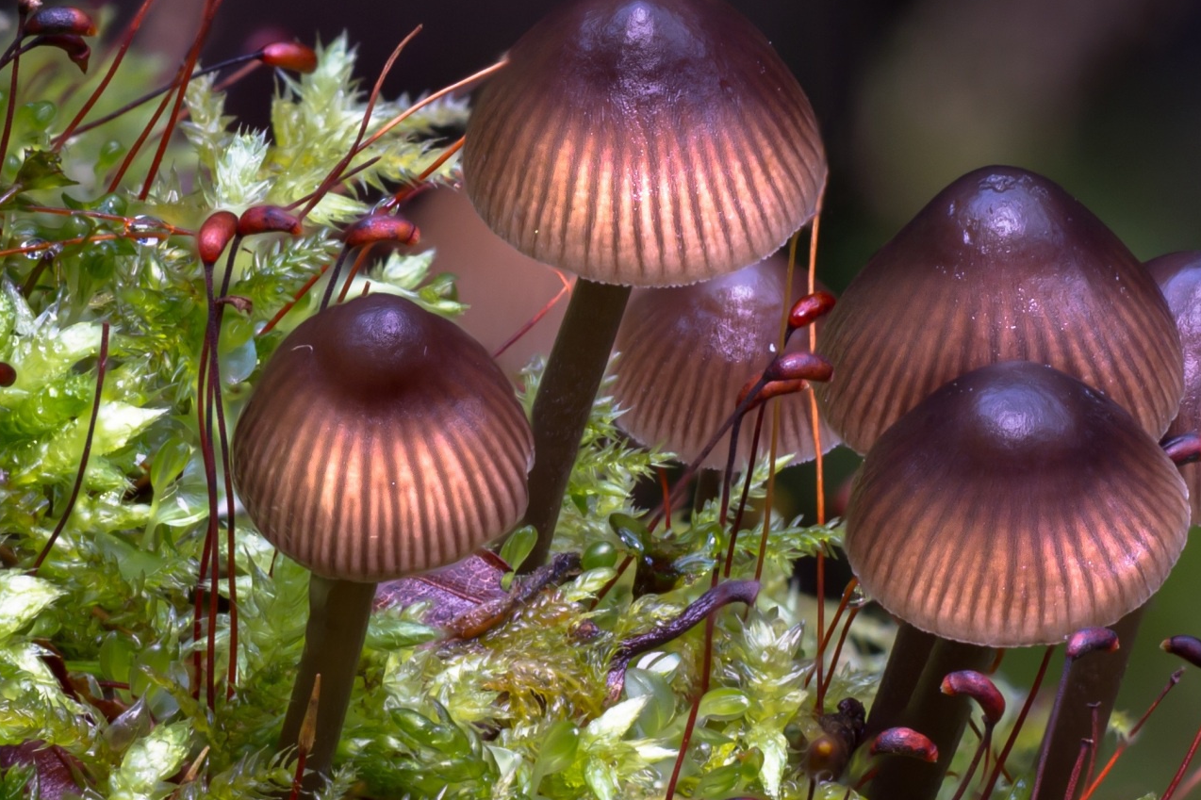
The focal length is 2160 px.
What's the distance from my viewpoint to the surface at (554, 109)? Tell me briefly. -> About 7.1 cm from the camera.
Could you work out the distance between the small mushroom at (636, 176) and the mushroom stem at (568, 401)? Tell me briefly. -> 1.1 cm
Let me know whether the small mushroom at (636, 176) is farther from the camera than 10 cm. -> Nope.
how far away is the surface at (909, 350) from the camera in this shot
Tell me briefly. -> 7.4 cm from the camera.
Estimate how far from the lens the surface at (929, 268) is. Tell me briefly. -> 7.4 cm or so.
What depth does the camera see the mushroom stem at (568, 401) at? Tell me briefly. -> Depth: 7.8 cm.
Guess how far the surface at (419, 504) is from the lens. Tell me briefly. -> 6.3 cm from the camera.
